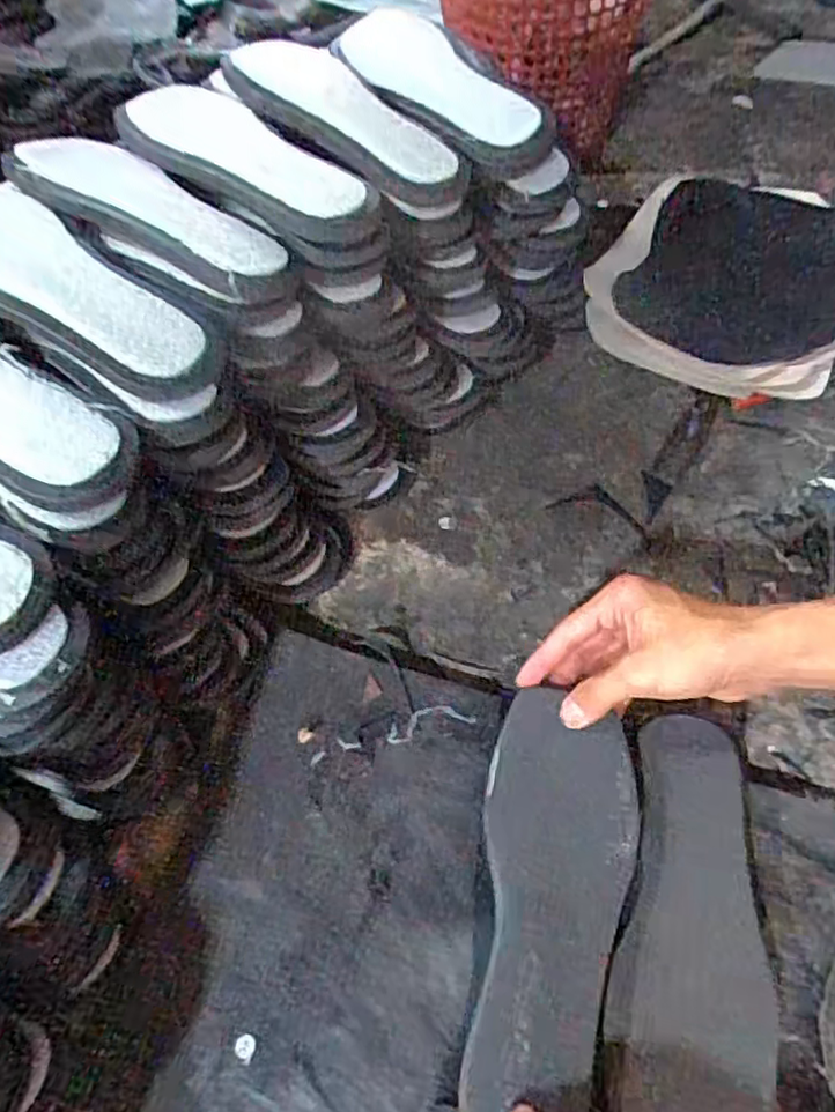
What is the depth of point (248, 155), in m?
0.484
